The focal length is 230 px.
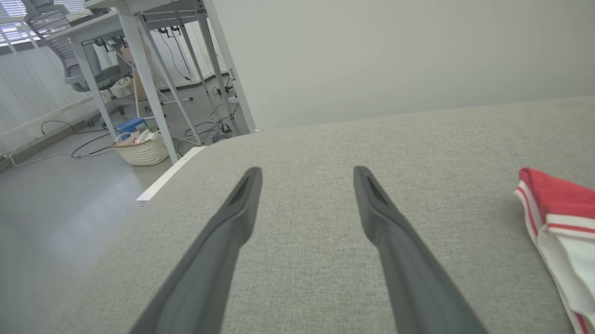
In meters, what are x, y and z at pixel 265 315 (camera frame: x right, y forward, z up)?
(-0.027, 0.199, -0.127)

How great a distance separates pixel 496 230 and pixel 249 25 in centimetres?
68.3

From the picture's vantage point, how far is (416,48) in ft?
1.812

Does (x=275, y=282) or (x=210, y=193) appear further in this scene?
(x=210, y=193)

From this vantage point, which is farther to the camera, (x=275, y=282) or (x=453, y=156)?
(x=453, y=156)

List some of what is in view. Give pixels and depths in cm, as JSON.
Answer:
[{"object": "wicker basket", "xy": [140, 149], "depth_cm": 130.9}]

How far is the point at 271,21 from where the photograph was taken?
595mm

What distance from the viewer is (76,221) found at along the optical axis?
47.04 inches

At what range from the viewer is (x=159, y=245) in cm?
29.1

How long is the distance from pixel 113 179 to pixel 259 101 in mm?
1327

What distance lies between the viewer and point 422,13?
506 millimetres

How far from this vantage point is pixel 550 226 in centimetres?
16.8

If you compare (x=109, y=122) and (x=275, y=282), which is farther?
(x=109, y=122)

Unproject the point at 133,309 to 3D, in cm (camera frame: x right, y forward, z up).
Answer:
(-16.4, 22.8, -14.3)

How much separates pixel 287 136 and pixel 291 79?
0.299 meters

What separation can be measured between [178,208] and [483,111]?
524 millimetres

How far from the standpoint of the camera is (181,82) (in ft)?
8.817

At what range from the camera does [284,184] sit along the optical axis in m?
0.325
